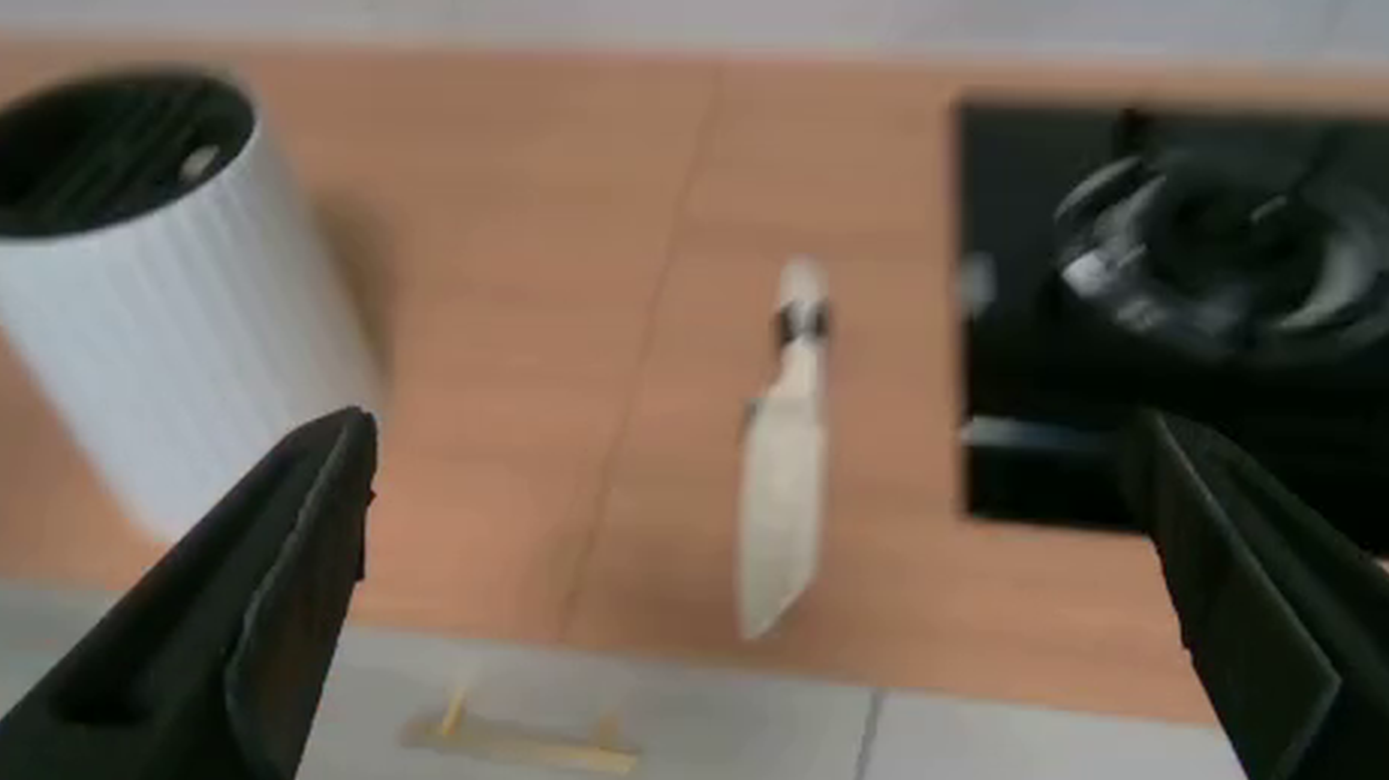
### To reach the knife seen at [781, 498], which way would the black gas hob seen at [1351, 287] need to slide across the image, right or left?
[A] right
[B] left
B

### Looking at this image, is the knife seen at [781, 498] narrow enough for a gripper whose fingers open to 0.072 metres?
[A] No
[B] Yes
B

### Which way does the knife seen at [781, 498] have to go in the picture to reach the black gas hob seen at [1351, 287]? Up or down?
[A] up
[B] down
A

